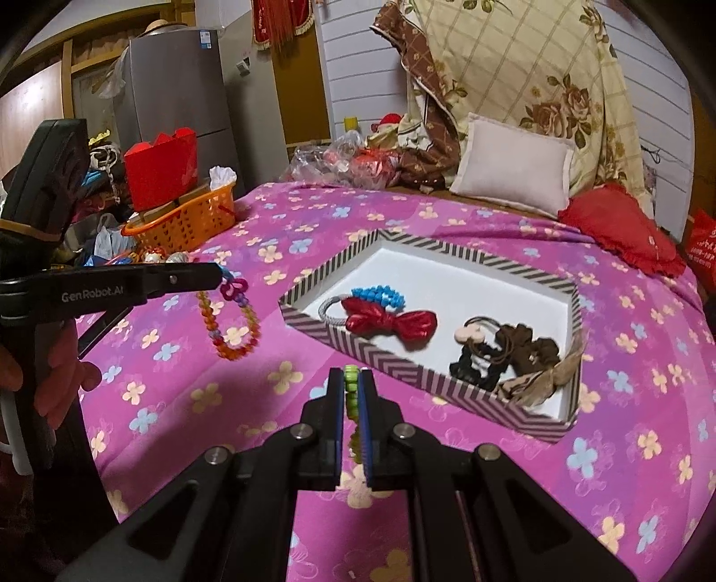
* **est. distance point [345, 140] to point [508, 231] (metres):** 0.813
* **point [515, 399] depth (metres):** 0.178
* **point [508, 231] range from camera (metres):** 0.450
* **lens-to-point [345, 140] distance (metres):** 0.975
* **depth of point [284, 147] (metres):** 1.416
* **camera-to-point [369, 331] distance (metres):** 0.309
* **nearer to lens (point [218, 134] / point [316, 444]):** point [316, 444]
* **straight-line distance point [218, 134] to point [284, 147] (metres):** 0.415
